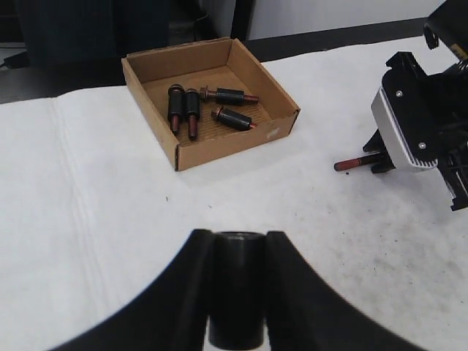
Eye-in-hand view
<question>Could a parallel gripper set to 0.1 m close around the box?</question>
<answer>Nope.</answer>
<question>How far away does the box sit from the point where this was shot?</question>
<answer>Around 0.384 m.</answer>
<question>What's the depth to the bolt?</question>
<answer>Around 0.411 m.</answer>
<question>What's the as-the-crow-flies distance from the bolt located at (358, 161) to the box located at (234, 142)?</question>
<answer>Around 0.145 m.</answer>
